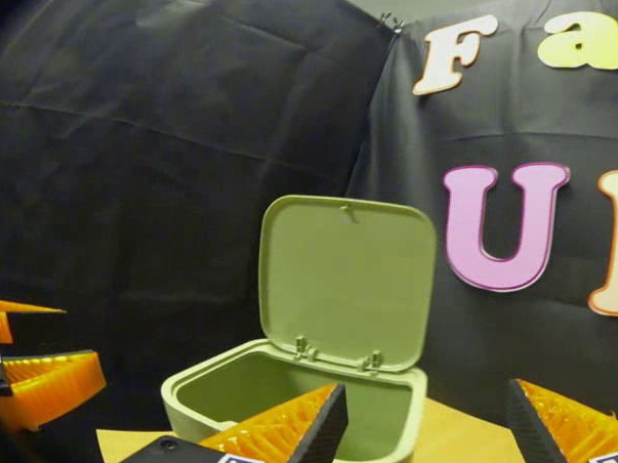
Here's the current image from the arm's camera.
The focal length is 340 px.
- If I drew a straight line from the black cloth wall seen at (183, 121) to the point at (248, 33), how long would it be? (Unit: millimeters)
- Roughly 355 mm.
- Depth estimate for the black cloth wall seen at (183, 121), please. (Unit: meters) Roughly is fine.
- Roughly 0.82 m.
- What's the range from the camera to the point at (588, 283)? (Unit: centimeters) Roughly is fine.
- Roughly 42 cm.
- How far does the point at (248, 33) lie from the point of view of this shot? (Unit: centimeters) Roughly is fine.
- Roughly 85 cm.
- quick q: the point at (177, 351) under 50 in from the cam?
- Yep.
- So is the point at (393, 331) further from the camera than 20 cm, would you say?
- Yep.
